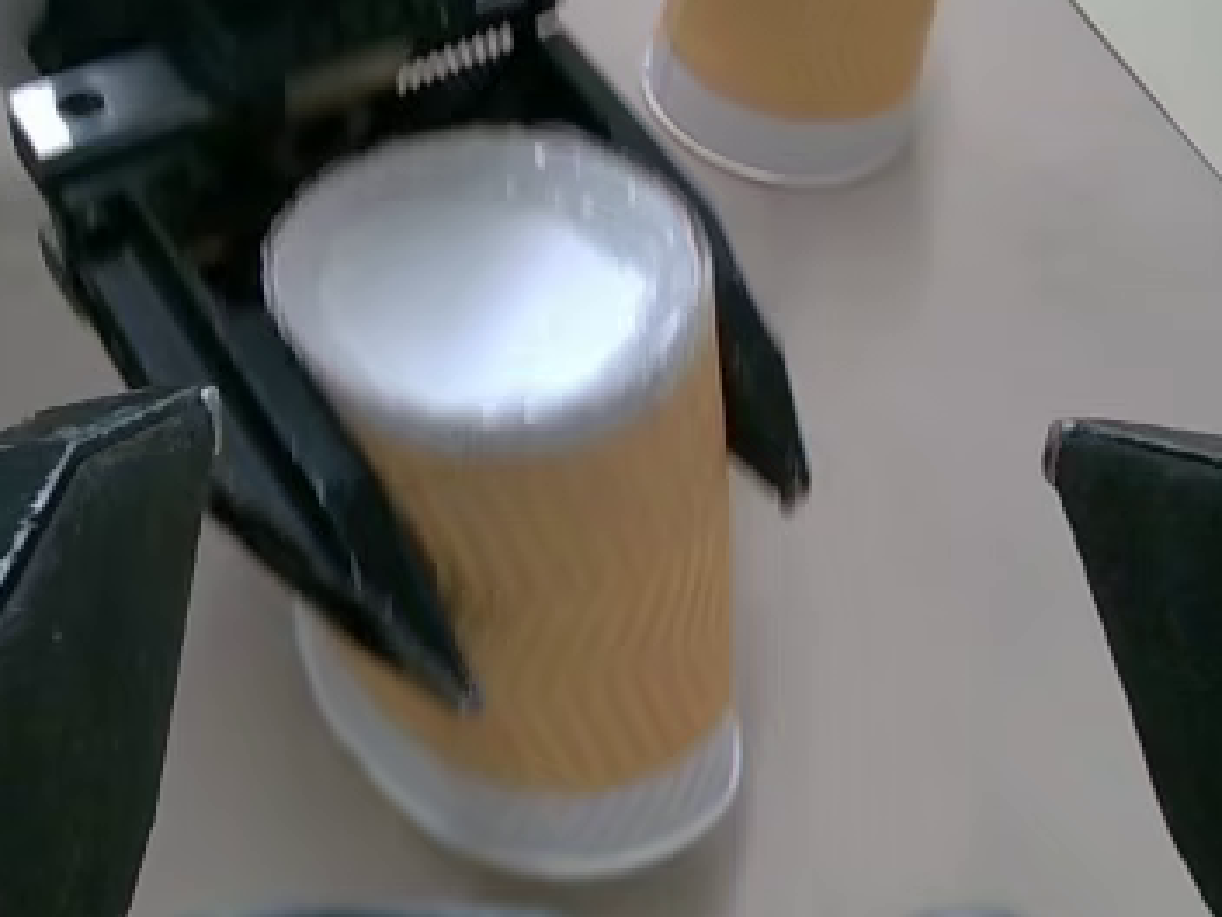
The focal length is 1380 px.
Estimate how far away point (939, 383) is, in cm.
29.7
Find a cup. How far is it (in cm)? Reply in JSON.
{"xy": [512, 491], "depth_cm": 16.5}
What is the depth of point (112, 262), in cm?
18.3
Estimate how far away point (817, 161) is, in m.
0.333
